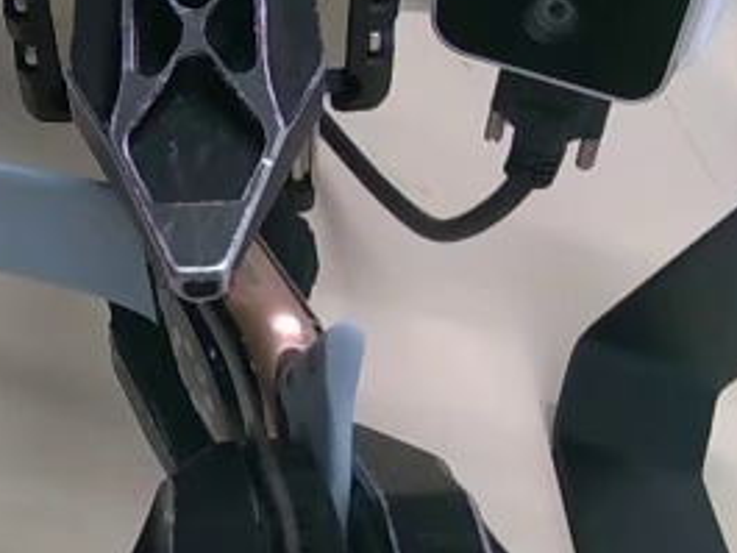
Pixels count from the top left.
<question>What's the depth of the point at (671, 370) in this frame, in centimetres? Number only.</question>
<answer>31.0</answer>
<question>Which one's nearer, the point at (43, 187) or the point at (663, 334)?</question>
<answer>point at (43, 187)</answer>
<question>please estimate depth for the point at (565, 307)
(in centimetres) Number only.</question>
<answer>33.8</answer>
